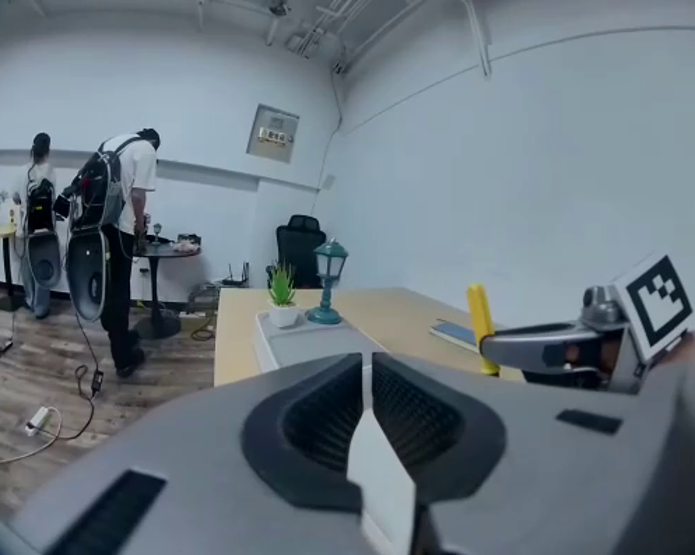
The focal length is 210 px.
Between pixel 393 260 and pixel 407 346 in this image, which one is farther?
pixel 393 260

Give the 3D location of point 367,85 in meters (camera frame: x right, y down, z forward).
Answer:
(0.171, -1.933, 1.609)

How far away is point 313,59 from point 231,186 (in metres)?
1.826

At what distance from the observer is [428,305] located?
1013 mm

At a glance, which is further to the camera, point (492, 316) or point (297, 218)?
point (297, 218)

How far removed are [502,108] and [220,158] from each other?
229.3cm

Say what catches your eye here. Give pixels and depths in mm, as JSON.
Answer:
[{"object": "screwdriver", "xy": [480, 325], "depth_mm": 192}]

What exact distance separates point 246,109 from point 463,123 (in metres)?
2.044

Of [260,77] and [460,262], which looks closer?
[460,262]

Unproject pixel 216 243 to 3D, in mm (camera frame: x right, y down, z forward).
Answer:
(-1348, -309, 1965)

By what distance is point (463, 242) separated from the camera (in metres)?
0.979

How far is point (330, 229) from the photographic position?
7.283ft

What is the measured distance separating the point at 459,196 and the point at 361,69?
2.076 meters

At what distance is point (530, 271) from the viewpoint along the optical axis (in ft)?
2.333

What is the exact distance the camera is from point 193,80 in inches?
50.28

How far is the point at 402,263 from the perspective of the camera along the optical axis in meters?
1.360

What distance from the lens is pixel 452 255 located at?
1043mm

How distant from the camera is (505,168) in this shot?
0.744 m
